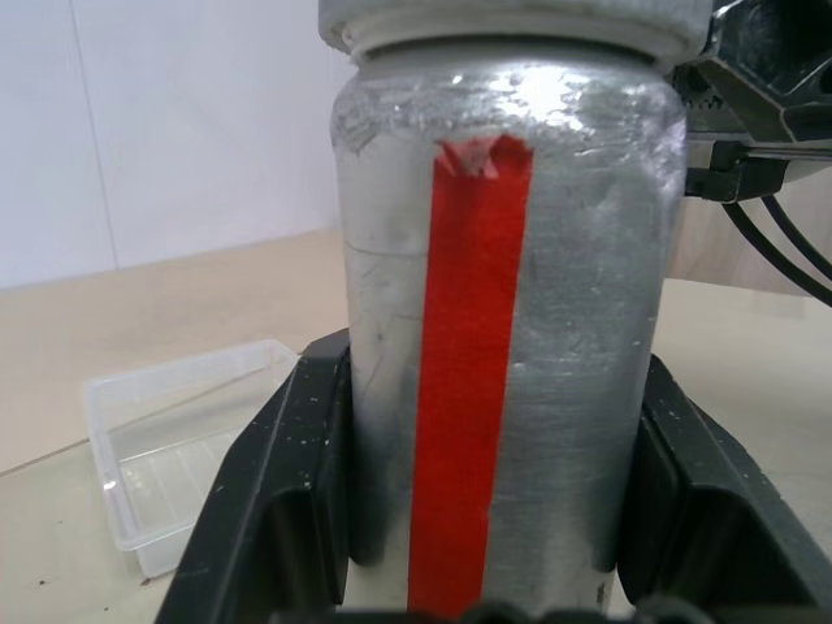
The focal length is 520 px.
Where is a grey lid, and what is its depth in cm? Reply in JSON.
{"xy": [666, 29], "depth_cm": 5.5}
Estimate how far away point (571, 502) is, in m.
0.063
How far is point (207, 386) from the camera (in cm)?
30.3
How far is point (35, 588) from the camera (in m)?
0.190
